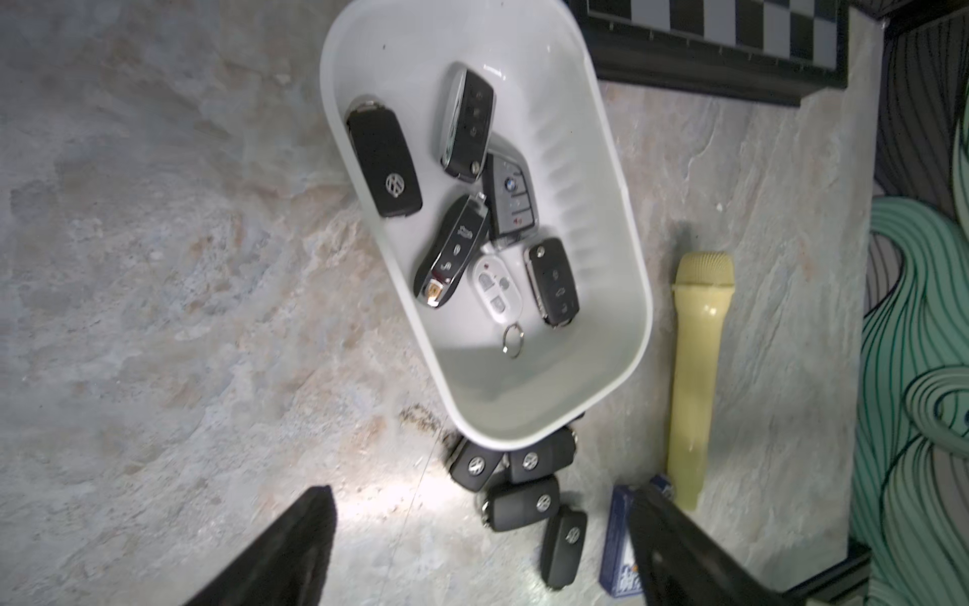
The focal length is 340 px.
Tell me the coordinates of the small black chrome-rimmed car key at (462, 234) in the camera's frame of reference, where the axes are x right, y down, z forward, in mm.
Answer:
(-11, -46, 231)
